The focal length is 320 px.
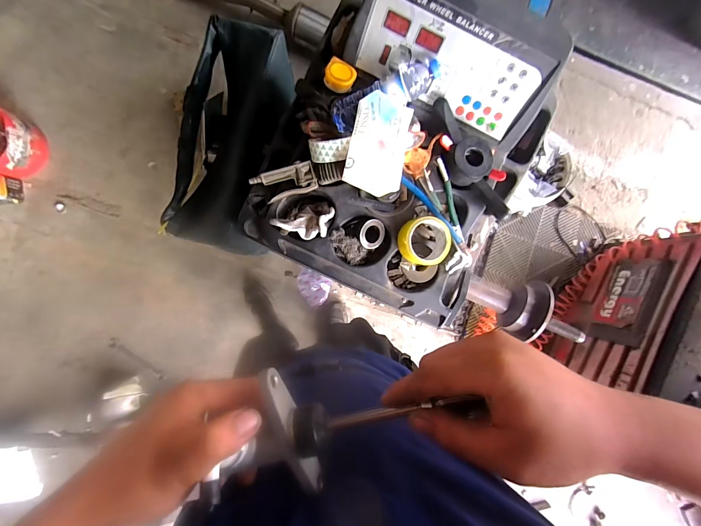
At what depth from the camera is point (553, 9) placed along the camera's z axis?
5.418 ft

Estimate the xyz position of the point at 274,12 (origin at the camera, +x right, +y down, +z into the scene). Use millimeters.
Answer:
(-310, -1021, 1310)

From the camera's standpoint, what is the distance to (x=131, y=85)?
4.509 feet

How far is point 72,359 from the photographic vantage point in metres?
1.290

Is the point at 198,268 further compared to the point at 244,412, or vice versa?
the point at 198,268

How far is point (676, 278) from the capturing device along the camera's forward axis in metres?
1.089

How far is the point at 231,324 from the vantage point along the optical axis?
1.331 metres

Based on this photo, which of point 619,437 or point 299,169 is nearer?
point 619,437

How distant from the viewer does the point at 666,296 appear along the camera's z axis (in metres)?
1.086

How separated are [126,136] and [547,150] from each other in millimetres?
1652

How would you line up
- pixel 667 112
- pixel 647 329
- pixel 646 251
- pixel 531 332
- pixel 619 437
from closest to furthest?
1. pixel 619 437
2. pixel 531 332
3. pixel 647 329
4. pixel 646 251
5. pixel 667 112

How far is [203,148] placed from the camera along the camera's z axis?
109.8 cm

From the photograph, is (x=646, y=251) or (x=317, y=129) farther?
(x=646, y=251)

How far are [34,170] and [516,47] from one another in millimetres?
1722

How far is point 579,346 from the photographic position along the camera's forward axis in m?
1.279

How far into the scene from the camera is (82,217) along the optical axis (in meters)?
1.318

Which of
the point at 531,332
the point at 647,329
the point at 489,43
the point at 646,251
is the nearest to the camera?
the point at 489,43

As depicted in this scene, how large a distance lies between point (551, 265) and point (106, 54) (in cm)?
215.0

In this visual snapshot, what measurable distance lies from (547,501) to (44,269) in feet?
7.501

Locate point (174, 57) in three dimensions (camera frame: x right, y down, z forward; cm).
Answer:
(-77.2, -89.8, 140.7)

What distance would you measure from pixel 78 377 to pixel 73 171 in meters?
0.842

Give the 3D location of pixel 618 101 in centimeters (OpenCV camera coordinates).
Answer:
(134.1, -80.9, 161.1)

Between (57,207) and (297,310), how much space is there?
1.050m
